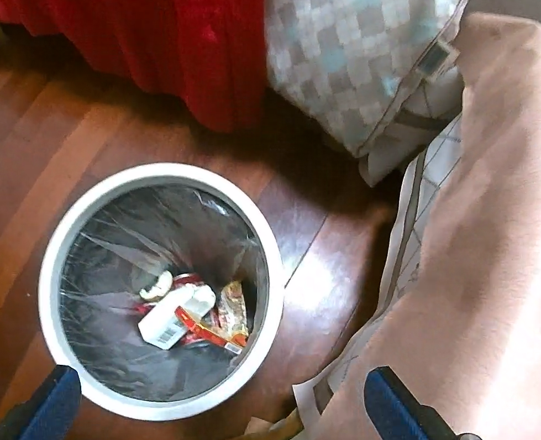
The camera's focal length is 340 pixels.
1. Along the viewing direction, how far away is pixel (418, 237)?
340 mm
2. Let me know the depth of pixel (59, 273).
313 mm
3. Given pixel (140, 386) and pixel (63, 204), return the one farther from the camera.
Pixel (63, 204)
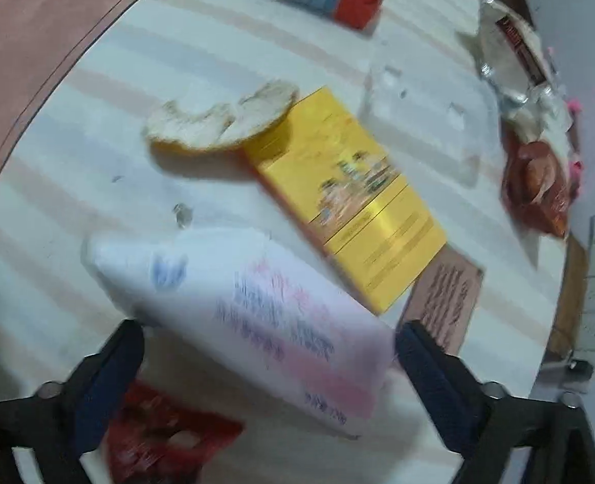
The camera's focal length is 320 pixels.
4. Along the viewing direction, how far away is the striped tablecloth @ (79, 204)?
128 mm
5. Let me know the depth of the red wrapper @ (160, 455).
108 mm
